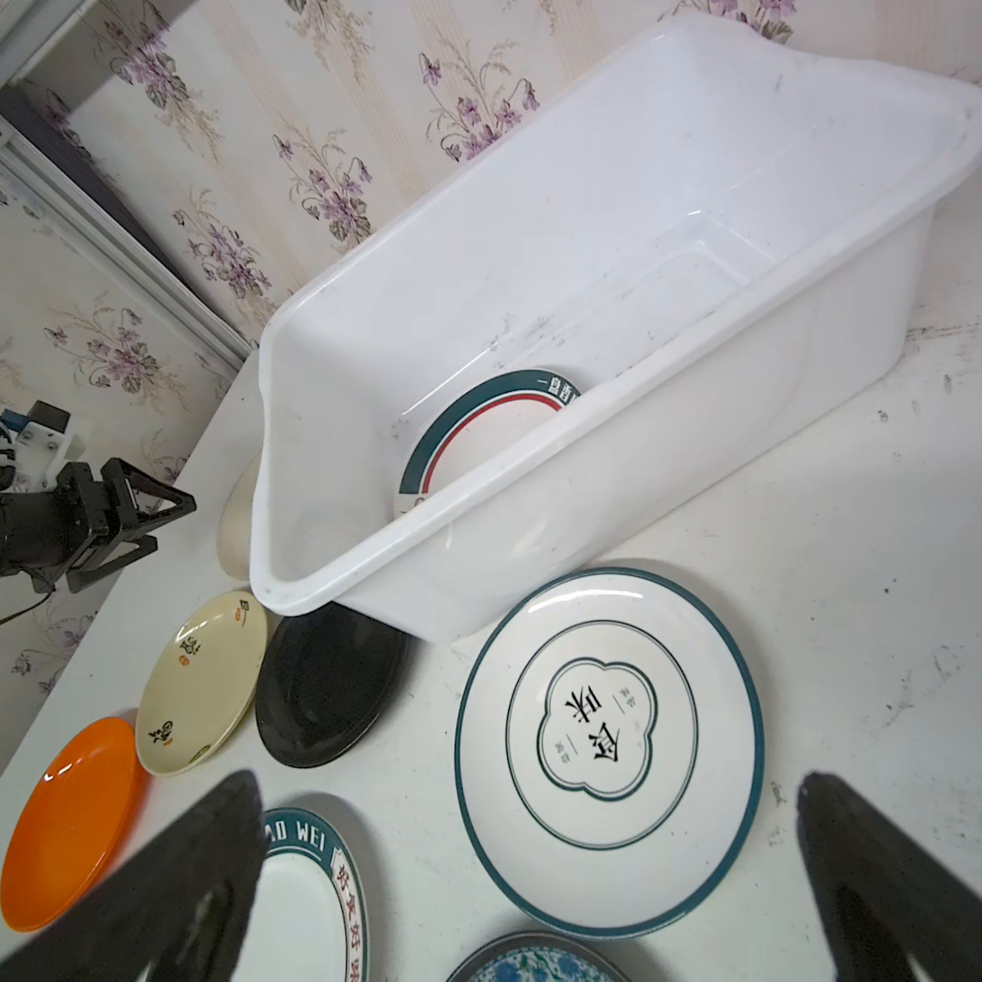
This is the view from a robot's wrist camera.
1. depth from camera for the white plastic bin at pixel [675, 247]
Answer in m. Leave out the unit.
0.508
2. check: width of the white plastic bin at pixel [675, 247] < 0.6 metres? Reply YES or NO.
YES
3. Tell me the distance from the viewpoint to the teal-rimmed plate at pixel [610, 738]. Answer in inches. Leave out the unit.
12.6
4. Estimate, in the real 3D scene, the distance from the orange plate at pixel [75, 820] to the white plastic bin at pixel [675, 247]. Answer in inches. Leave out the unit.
28.3
